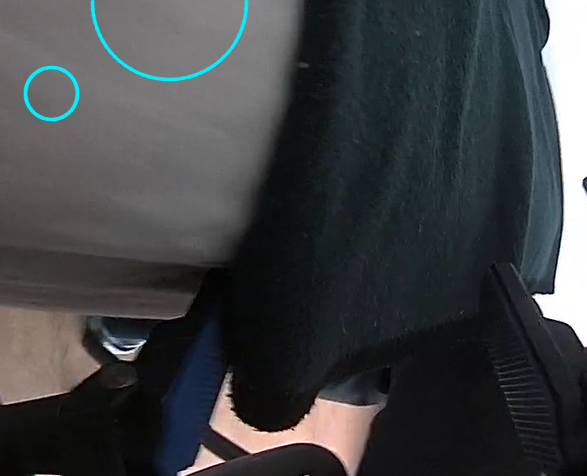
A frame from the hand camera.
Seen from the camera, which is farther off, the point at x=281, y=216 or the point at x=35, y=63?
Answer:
The point at x=281, y=216.
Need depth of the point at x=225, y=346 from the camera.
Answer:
~113 mm.
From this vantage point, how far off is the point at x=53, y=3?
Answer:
~70 mm.
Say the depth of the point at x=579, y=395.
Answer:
~79 mm.
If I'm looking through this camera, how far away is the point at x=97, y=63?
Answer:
~79 mm.
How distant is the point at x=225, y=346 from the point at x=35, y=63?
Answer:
~70 mm.
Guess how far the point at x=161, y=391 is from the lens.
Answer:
~84 mm.
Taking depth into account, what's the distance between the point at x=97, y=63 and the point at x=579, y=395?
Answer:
~101 mm.
